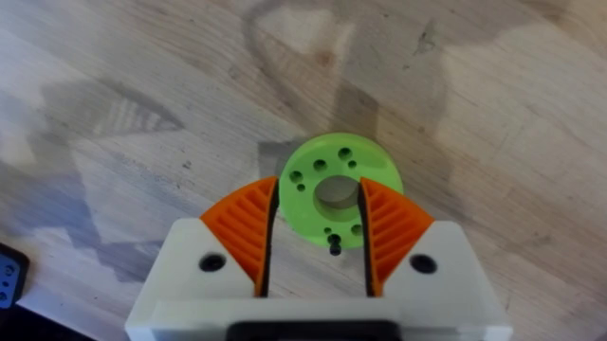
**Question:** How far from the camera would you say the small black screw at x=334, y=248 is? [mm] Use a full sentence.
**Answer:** From where the picture was taken, the small black screw at x=334, y=248 is about 255 millimeters away.

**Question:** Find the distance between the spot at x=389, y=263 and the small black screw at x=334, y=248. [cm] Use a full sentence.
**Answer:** From the spot at x=389, y=263 to the small black screw at x=334, y=248 it is 13.7 centimeters.

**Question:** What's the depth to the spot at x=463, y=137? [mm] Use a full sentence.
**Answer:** Relative to the camera, the spot at x=463, y=137 sits at a depth of 241 millimeters.

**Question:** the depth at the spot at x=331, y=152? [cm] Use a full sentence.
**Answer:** In camera coordinates, the spot at x=331, y=152 has a depth of 23.5 centimeters.

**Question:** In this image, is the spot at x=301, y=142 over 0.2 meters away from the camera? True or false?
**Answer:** True.

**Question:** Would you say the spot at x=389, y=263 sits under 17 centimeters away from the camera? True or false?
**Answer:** True.

